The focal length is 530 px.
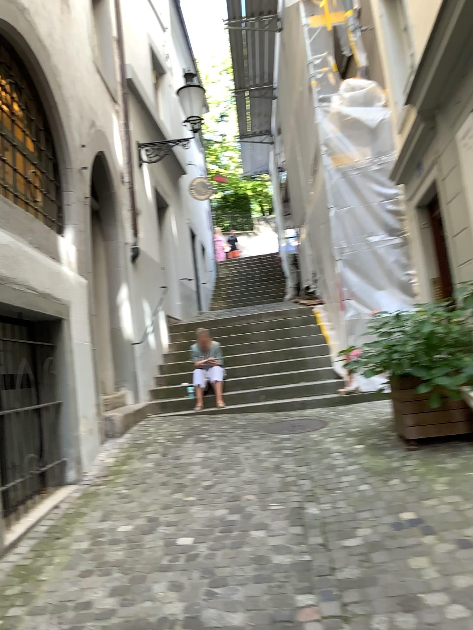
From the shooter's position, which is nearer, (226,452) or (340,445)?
(340,445)

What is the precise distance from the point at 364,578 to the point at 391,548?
281 mm

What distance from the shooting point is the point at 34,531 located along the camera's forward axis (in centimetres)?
343

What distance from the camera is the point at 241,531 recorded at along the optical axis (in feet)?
10.0

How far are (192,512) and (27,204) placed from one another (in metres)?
2.75

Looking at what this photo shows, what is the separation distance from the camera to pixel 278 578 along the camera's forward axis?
2.49m

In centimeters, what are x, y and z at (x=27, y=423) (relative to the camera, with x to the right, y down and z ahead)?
(-164, 86, 410)

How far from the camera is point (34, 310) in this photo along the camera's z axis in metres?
4.08

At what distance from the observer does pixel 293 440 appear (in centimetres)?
490

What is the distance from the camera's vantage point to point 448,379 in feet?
13.0

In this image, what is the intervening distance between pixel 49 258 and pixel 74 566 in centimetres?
262

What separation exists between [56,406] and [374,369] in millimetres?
2679

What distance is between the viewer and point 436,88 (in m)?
4.19

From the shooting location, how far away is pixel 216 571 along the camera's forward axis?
262 centimetres

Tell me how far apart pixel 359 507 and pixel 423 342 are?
4.77 feet

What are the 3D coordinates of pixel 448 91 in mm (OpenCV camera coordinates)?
(1675, -1766, 4176)

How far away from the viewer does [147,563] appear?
2.79 m

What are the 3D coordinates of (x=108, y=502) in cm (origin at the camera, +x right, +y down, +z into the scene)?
(-94, 138, 385)

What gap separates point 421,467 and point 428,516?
78 cm
